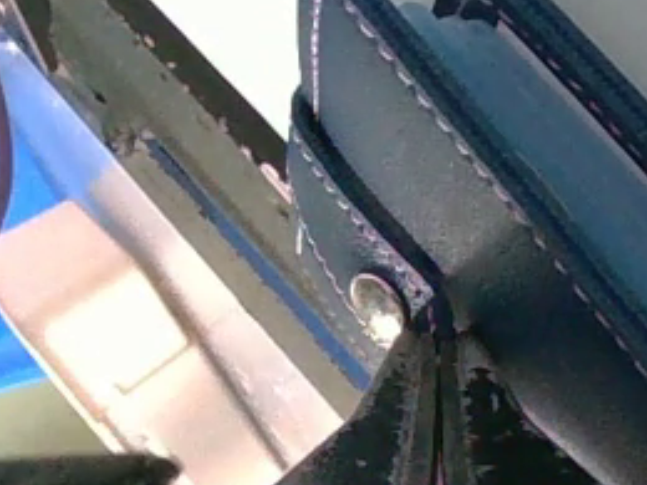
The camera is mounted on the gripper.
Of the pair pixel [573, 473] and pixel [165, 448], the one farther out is pixel [165, 448].
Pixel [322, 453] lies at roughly 9.8 centimeters from the camera.
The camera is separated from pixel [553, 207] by 10.0 centimeters.
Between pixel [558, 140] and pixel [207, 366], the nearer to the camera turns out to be pixel [558, 140].
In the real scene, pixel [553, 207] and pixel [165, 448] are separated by 45.7 centimeters, point to point.
